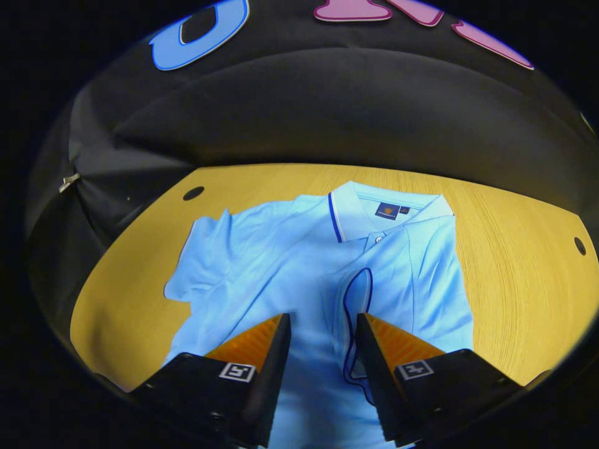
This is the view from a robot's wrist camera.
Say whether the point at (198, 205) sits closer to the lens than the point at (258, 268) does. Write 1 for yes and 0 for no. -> 0
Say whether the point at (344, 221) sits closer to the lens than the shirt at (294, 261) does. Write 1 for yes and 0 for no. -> 0
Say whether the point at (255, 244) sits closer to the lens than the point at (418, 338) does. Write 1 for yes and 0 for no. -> 0
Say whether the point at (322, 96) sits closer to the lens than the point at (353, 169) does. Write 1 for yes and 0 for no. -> 1
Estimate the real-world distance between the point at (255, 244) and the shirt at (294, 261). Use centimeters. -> 5.9 centimetres
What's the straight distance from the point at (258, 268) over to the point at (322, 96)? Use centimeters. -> 28.3 centimetres
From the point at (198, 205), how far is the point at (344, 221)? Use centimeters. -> 25.6 centimetres
